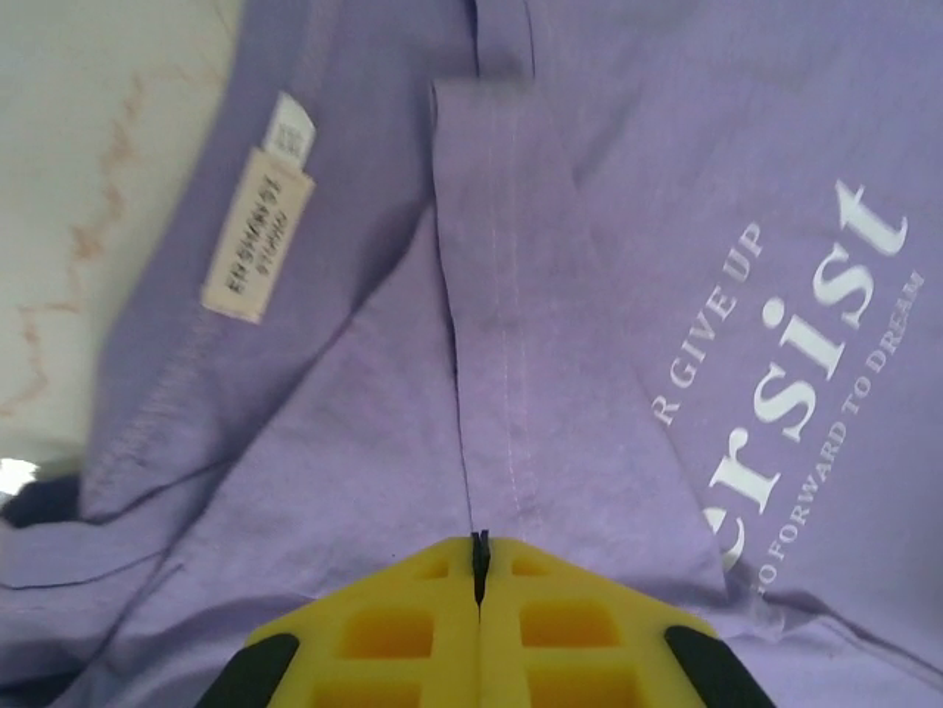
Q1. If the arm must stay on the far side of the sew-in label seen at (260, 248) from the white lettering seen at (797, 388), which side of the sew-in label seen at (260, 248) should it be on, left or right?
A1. left

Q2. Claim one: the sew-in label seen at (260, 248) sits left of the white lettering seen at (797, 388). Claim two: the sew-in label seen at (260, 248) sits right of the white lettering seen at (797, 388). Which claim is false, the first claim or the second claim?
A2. the second claim

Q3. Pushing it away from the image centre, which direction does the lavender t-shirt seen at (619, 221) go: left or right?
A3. right

